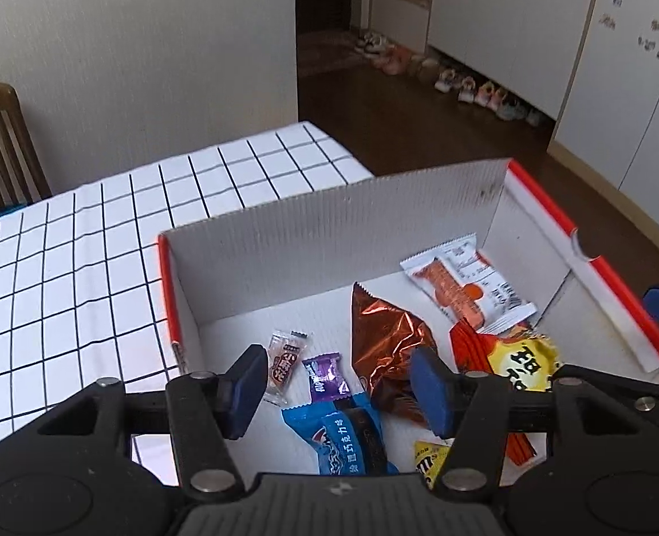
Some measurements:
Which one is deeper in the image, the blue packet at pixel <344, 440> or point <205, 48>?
point <205, 48>
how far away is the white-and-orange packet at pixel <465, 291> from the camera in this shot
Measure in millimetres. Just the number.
329
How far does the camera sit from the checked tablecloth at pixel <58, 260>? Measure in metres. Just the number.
0.384
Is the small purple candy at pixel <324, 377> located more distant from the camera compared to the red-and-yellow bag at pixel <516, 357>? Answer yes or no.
yes
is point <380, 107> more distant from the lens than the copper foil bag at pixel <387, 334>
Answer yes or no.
yes
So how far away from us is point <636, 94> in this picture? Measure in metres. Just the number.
1.249
